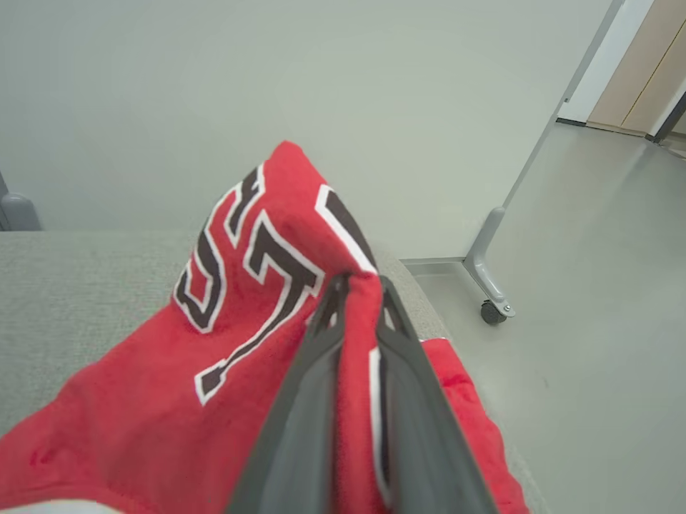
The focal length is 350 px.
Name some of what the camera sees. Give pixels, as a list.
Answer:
- caster leg (491, 310)
- cloth (176, 400)

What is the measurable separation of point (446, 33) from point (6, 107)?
0.644m

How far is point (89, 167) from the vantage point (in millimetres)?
531

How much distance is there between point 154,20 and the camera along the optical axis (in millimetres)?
441

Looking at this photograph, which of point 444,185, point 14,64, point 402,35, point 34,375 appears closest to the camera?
point 34,375

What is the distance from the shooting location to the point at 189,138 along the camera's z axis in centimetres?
54.7

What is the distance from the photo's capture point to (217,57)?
0.489 m

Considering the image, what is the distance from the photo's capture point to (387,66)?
0.565m

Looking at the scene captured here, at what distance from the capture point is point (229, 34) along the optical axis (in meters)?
0.475

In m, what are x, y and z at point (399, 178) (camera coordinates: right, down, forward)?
(0.116, -0.162, 0.717)

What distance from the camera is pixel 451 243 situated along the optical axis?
35.61 inches

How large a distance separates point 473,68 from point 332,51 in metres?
0.258

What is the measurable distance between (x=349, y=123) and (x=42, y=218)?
0.529 metres

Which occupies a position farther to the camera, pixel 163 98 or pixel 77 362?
pixel 163 98

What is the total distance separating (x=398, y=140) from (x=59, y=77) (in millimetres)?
520

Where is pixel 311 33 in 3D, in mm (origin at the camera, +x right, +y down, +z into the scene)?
(-46, -323, 500)

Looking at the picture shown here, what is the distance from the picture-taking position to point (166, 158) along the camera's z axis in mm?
556

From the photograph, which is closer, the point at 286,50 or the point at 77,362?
the point at 77,362
